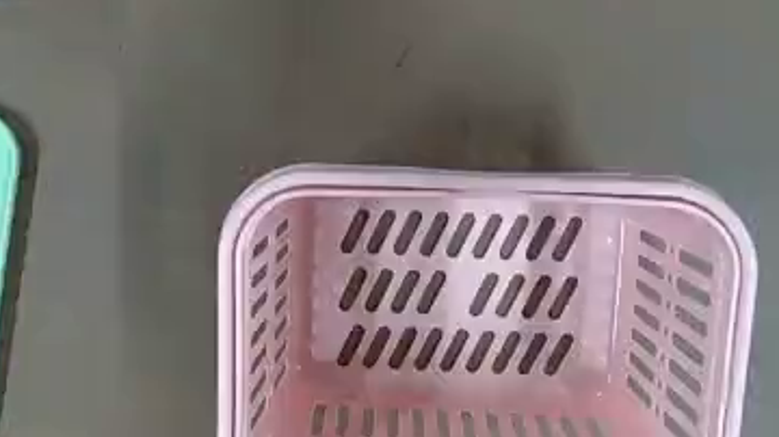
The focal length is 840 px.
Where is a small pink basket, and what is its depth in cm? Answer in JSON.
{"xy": [453, 342], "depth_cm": 59.1}
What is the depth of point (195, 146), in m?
0.58
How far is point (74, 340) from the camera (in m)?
0.61
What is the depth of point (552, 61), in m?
0.56
